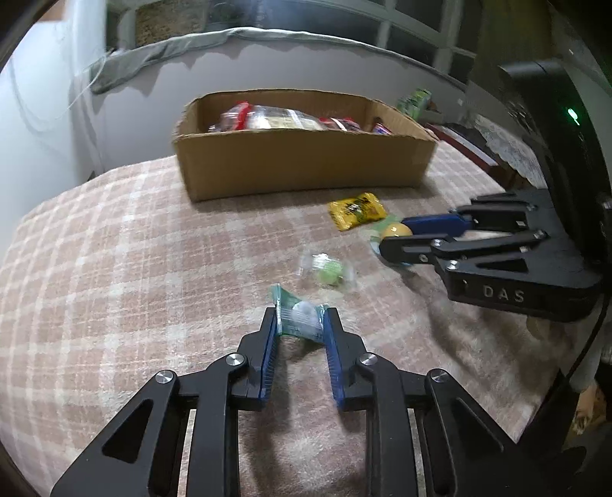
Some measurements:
| camera range to point (316, 95) | 0.284 m |
| greater camera distance (the green mint packet located at (298, 315), the plaid cloth located at (134, 248)) | the plaid cloth |
| less depth (point (229, 62) vs point (311, 188)) | point (311, 188) |
| deeper object, point (430, 151) vs point (419, 309) | point (430, 151) |
| point (179, 198) depth value | 0.194 m |
